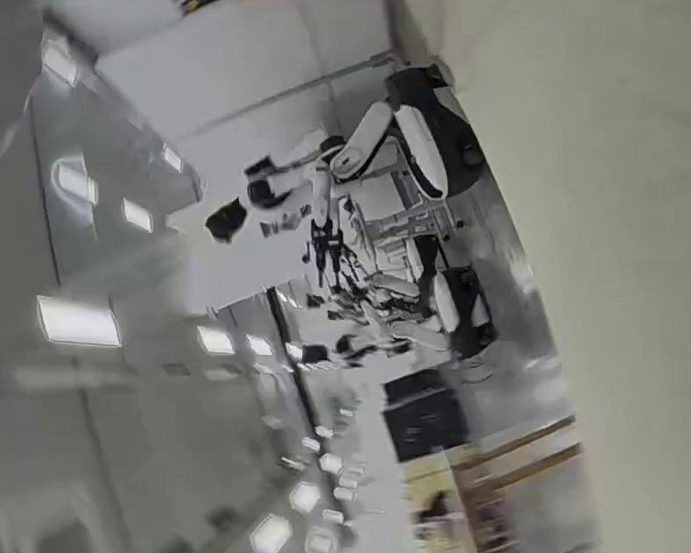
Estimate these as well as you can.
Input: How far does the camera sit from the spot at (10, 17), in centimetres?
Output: 109.4
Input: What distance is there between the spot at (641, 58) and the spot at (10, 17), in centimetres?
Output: 149.9
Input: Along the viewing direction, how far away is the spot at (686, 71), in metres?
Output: 0.351
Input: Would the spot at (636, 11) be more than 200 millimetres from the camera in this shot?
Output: yes
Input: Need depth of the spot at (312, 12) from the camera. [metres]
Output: 2.804
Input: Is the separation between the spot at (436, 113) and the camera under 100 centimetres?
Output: no
